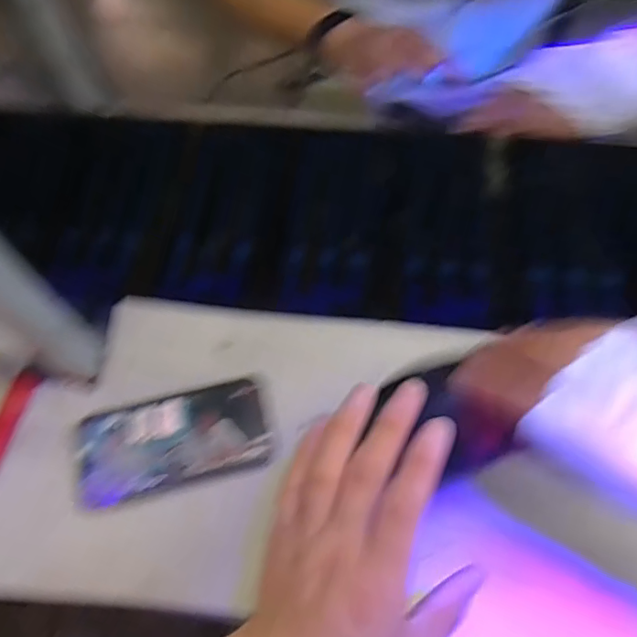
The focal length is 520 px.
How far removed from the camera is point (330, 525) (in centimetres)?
26.8

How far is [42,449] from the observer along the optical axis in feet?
1.426

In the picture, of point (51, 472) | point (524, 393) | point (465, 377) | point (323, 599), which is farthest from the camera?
point (51, 472)

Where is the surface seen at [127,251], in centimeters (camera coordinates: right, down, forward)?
(-22.8, -8.0, 61.7)

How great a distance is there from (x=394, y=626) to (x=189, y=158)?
1.789ft

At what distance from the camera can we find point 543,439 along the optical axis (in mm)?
271

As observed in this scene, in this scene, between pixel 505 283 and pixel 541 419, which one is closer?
pixel 541 419

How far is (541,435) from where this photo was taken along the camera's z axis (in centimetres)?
27.1

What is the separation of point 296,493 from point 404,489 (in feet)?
0.205

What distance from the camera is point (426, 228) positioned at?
2.036 feet

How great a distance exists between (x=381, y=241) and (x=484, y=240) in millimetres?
121

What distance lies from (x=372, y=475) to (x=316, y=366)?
0.717 ft

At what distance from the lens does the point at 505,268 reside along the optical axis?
0.591m

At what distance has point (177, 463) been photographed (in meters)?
0.420

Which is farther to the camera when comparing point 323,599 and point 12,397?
point 12,397

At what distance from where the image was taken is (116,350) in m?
0.472

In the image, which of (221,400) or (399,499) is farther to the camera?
(221,400)

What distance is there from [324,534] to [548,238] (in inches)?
19.01

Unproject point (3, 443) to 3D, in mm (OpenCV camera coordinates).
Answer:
(-269, 107, 440)

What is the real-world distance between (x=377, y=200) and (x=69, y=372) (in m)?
0.397

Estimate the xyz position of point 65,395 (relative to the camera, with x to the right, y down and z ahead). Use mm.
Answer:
(-222, 68, 452)

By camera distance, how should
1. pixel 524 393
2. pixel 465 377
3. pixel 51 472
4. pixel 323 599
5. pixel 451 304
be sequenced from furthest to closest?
pixel 451 304, pixel 51 472, pixel 465 377, pixel 524 393, pixel 323 599

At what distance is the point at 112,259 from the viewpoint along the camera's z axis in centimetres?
61.0
